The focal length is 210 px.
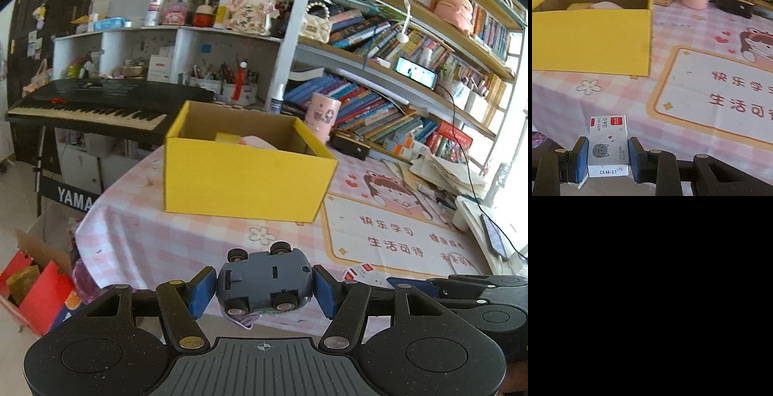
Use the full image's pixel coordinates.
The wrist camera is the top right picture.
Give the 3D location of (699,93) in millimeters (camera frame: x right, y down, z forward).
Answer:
(76, -6, 337)

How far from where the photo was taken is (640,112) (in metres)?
0.301

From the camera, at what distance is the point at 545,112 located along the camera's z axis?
1.225ft

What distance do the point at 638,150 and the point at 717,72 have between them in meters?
0.310

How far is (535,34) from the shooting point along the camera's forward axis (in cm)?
30.1

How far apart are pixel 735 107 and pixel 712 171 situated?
0.257 meters

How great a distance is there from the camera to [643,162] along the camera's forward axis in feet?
0.328

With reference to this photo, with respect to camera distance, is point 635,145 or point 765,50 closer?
point 635,145

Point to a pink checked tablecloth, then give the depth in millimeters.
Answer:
[615,84], 340 millimeters

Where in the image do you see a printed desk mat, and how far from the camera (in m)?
[743,98], 0.336 m

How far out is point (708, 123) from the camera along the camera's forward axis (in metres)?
0.295

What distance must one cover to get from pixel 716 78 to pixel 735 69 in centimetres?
5.8

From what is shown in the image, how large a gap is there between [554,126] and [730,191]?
402 millimetres

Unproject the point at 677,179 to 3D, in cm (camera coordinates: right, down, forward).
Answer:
(1.0, 3.0, 7.5)

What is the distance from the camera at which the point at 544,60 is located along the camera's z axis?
337mm

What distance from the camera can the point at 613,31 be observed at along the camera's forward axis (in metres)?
0.298

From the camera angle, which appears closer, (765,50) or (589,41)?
(589,41)

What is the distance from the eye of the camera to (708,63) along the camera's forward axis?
1.320ft

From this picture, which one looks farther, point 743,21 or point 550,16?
point 743,21
